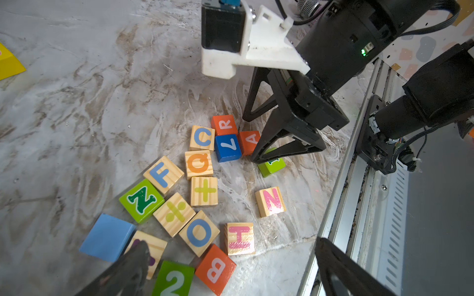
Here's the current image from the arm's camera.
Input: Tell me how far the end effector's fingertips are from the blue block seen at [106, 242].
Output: Approx. 119mm.
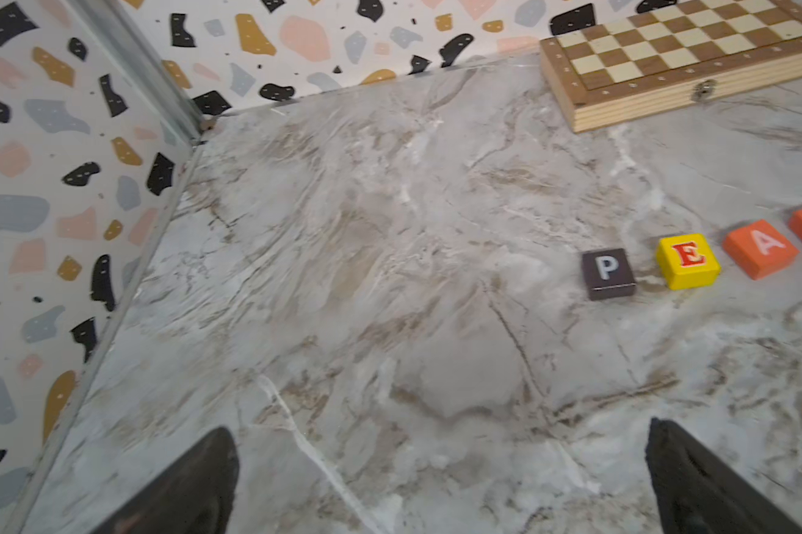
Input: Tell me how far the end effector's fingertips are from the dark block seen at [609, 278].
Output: Approx. 218mm.
